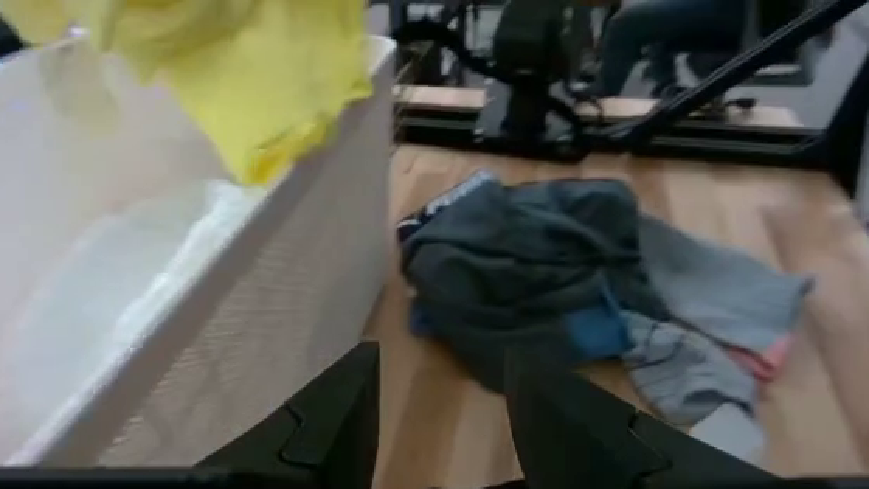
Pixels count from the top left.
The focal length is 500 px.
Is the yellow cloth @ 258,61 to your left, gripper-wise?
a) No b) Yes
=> b
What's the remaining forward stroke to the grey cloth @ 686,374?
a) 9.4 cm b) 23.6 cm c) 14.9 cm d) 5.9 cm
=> b
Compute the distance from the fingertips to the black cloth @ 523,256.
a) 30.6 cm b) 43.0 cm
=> a
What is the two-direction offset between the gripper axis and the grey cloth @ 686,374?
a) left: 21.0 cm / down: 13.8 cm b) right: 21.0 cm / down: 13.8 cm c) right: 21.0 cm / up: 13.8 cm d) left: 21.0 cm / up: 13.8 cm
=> b
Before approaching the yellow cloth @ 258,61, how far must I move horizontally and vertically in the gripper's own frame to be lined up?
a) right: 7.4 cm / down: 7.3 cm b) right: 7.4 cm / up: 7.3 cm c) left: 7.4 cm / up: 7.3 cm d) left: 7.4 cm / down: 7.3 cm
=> c
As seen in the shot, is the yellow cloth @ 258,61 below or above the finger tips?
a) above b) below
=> a
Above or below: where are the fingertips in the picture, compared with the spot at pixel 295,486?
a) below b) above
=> b
